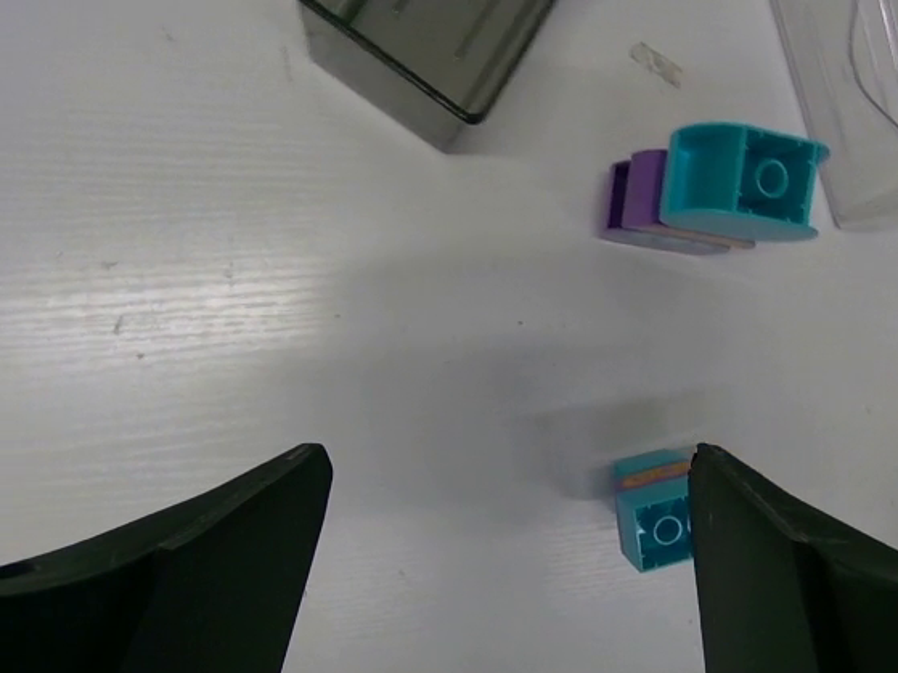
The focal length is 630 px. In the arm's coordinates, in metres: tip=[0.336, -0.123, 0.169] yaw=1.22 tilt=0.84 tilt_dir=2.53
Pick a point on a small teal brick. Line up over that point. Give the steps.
Small teal brick: at (654, 530)
Spot straight below the gripper: (412, 400)
Offset right in the picture ≈ 0.097 m
Offset up in the picture ≈ -0.054 m
Picture right, in the arm's axes = (cos(yaw), sin(yaw)) = (cos(1.22), sin(1.22)) = (0.344, 0.939)
Picture up, in the arm's axes = (-sin(yaw), cos(yaw)) = (-0.939, 0.344)
Move = offset right · picture right + offset up · picture up = 0.097 · (0.344, 0.939) + (-0.054) · (-0.939, 0.344) = (0.084, 0.073) m
Goal = tip + move = (0.336, -0.123) + (0.084, 0.073) = (0.420, -0.050) m
Length of the move = √(0.084² + 0.073²) = 0.111 m
Lined up before moving (within 0.02 m)? 0.111 ≥ 0.02, so no
